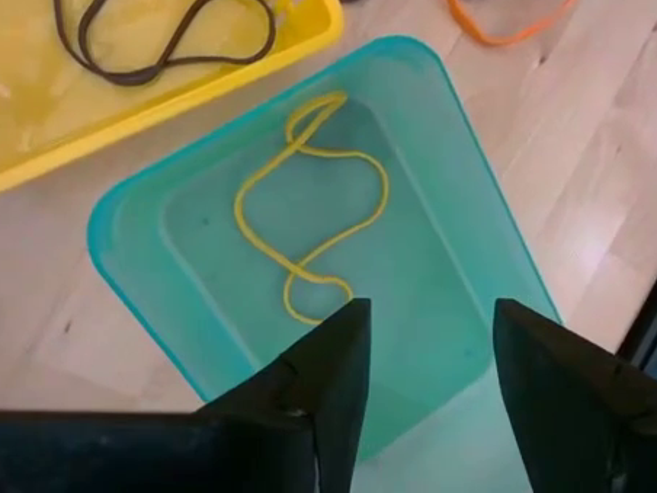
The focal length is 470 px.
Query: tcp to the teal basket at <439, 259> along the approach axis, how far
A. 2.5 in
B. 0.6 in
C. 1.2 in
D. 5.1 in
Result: D. 5.1 in
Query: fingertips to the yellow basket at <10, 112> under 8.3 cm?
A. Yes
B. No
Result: B. No
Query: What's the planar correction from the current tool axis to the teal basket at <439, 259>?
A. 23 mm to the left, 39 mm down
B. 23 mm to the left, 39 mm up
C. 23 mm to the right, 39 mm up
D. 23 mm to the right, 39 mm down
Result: D. 23 mm to the right, 39 mm down
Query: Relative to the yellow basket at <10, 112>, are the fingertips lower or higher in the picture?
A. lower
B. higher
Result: A. lower
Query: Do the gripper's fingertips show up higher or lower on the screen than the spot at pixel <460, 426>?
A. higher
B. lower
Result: A. higher
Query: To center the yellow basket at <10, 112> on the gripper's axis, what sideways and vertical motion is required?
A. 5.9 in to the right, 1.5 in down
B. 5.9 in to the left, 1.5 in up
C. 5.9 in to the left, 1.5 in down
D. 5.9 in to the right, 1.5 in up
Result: B. 5.9 in to the left, 1.5 in up
